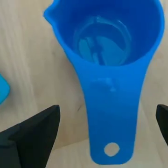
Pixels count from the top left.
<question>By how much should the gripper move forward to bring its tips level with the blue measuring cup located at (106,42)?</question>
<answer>61 mm</answer>
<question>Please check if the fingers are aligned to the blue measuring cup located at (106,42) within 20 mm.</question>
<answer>no</answer>
